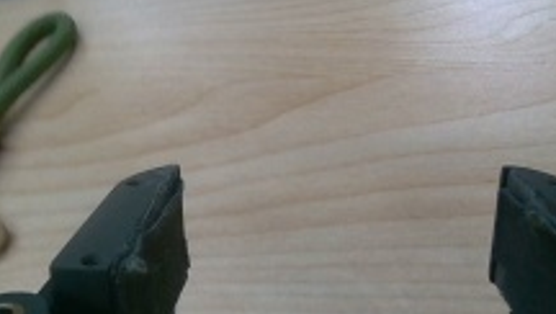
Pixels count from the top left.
additional distance the point at <492, 50> beyond the point at <518, 220>: 9 centimeters
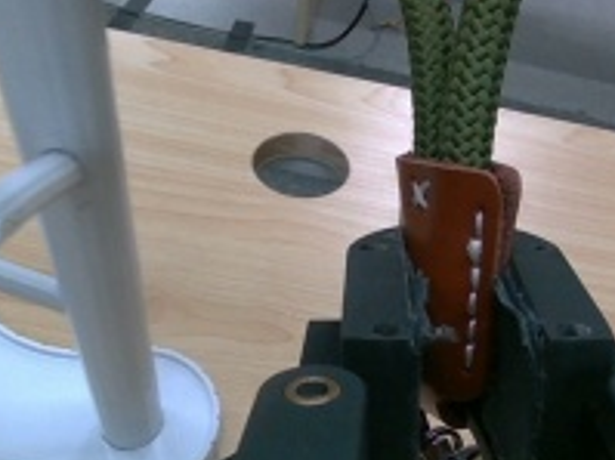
additional distance the point at <508, 81> beyond the point at <60, 125>: 147 centimeters
